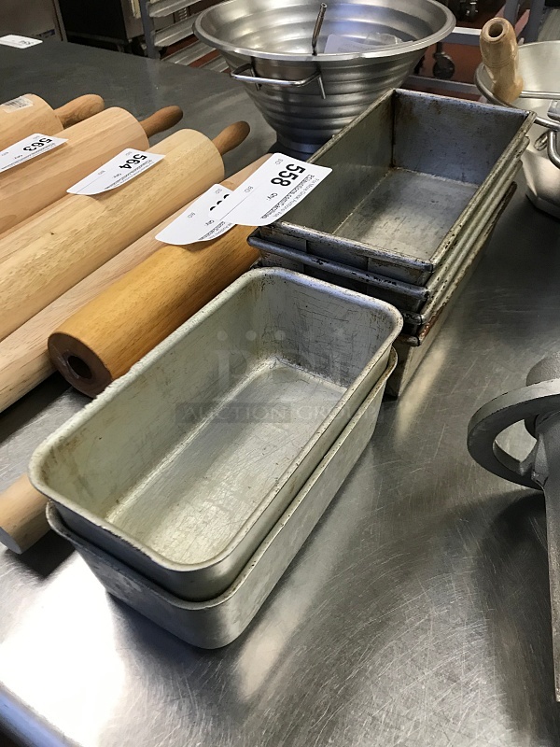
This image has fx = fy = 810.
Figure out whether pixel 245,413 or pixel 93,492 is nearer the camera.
pixel 93,492
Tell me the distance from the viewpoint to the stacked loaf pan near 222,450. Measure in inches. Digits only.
15.8
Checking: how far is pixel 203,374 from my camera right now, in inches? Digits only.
16.0
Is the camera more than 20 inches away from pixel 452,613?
no
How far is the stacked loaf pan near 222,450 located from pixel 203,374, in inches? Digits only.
1.5
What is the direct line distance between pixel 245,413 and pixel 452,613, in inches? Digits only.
5.6
